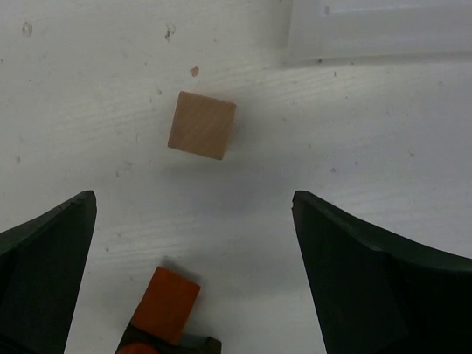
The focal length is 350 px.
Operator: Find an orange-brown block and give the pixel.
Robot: 166,305
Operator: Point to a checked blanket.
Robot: Not in this picture.
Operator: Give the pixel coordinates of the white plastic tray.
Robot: 384,2
